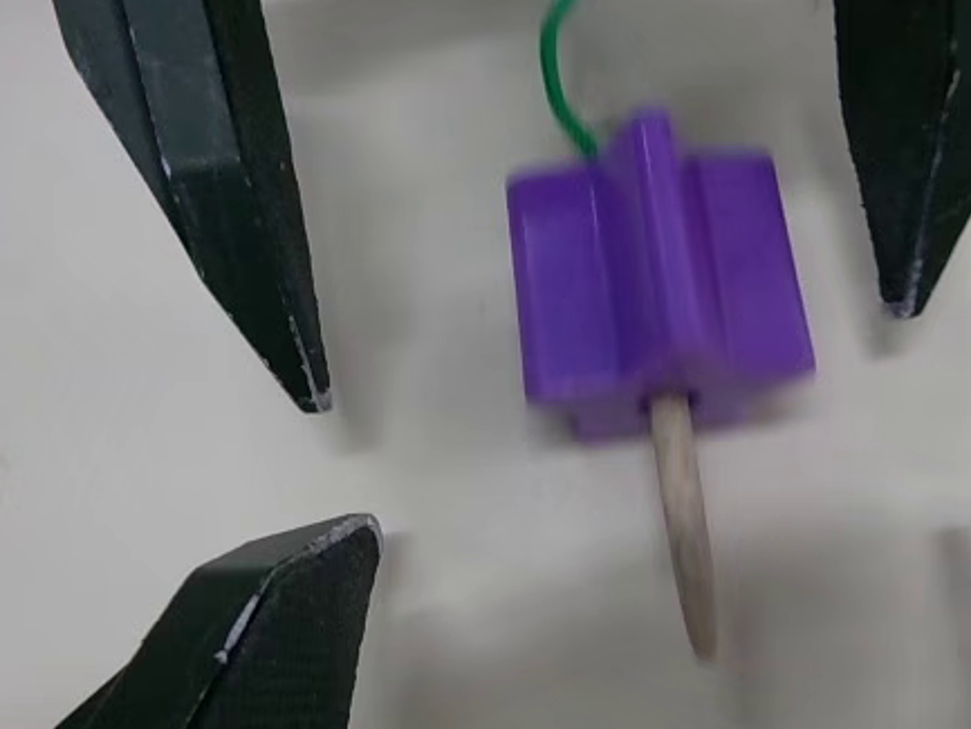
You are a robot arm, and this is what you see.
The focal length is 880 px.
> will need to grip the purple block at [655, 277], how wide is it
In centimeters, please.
3.3 cm
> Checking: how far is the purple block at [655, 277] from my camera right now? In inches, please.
3.8 in
